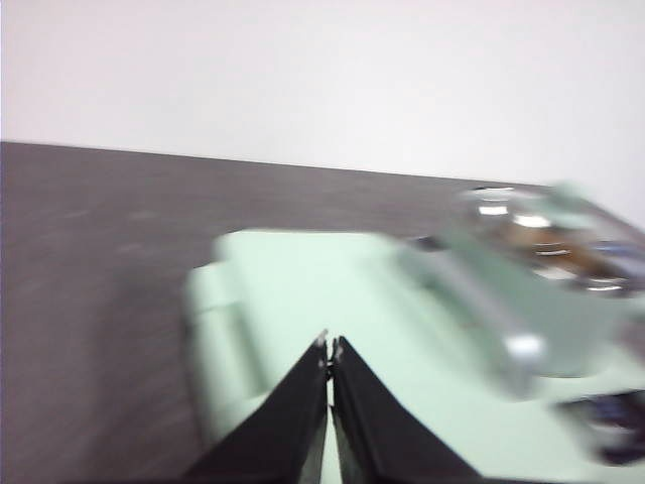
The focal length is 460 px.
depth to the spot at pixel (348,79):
73.9 centimeters
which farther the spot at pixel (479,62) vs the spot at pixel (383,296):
The spot at pixel (479,62)
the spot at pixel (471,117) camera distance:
87.7 centimeters
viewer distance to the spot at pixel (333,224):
62.1 centimeters
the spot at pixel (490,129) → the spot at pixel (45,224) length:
78.0 centimeters
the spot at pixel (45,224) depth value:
46.5 centimeters
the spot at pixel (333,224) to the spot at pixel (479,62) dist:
43.9 centimeters
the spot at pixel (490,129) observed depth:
91.3 centimeters
